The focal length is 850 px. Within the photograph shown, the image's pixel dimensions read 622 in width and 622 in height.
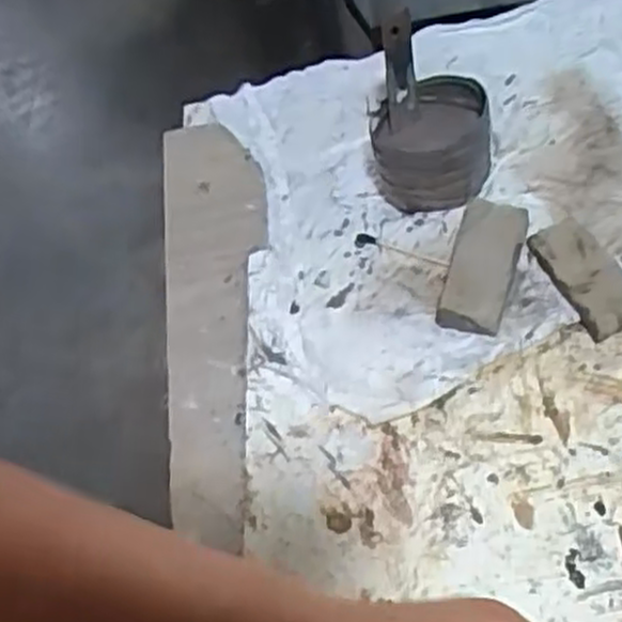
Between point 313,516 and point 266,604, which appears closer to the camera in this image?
point 266,604

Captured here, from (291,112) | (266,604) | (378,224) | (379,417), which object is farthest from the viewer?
(291,112)

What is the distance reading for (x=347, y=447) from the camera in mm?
408

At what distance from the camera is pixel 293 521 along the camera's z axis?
1.281 ft

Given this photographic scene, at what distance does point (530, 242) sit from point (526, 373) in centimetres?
7.5

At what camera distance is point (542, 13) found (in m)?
0.554

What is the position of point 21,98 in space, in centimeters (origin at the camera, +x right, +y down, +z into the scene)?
(-73.9, -54.7, 236.5)

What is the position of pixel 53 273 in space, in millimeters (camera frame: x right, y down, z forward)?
(-602, -85, 2130)

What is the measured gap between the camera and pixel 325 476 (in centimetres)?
40.2

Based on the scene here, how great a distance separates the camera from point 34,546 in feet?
1.052

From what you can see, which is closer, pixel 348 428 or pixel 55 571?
pixel 55 571

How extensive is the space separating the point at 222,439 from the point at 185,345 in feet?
0.243

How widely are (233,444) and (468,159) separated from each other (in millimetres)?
193

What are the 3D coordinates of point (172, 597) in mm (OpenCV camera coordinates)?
(-50, 106, 316)

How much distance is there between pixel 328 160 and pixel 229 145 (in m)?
0.069

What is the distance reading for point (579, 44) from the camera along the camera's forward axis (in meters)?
0.507

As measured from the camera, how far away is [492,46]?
0.546 m

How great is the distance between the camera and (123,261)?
80.04 inches

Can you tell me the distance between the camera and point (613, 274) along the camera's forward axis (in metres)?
0.417

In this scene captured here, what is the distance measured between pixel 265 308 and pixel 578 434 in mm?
181

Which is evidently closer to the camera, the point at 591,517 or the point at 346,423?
the point at 591,517

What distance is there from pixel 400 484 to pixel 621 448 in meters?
0.106

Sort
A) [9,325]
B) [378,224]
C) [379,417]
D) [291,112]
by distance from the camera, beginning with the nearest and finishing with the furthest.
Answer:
[379,417]
[378,224]
[291,112]
[9,325]
